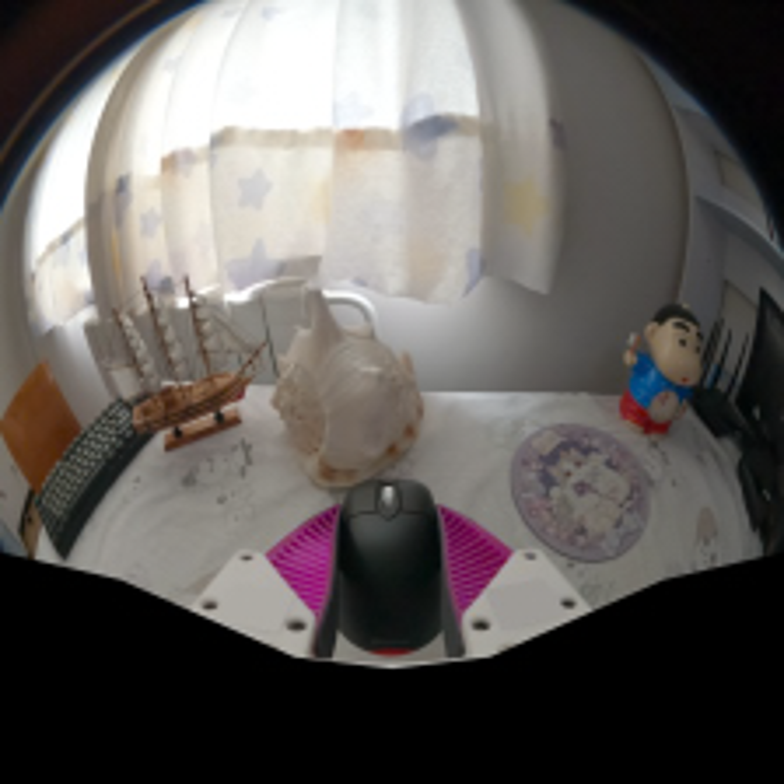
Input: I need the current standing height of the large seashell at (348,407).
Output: About 153 mm
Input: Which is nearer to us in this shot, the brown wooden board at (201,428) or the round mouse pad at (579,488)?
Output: The round mouse pad
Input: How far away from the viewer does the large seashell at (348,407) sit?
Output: About 295 mm
